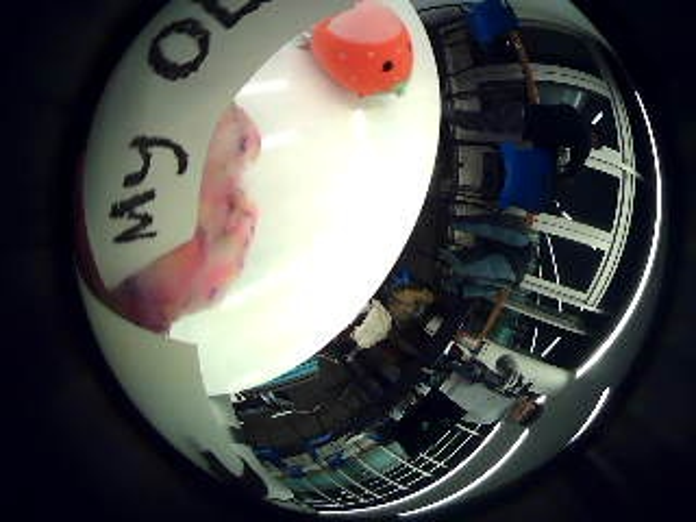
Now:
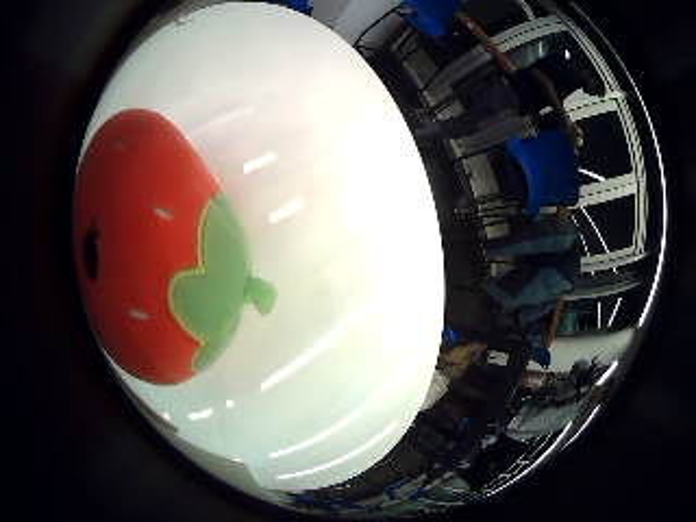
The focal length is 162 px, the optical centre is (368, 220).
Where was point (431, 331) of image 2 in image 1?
[423, 184]
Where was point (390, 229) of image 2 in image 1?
[420, 118]
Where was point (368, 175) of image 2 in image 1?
[419, 93]
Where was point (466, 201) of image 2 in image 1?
[450, 183]
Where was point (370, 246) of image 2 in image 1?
[413, 118]
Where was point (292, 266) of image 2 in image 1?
[389, 103]
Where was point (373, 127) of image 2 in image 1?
[425, 77]
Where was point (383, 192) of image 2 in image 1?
[422, 103]
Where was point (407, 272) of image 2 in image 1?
[422, 141]
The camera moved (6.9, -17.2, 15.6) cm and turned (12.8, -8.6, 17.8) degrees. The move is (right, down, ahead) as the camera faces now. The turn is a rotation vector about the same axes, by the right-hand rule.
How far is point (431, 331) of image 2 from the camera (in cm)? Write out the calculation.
Same point in image 1: (423, 184)
Lens distortion: too large to triangulate
Depth by eye ≈ 15.8 cm
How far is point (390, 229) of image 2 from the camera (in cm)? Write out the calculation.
Same point in image 1: (420, 118)
Lens distortion: too large to triangulate
Depth by eye ≈ 14.7 cm
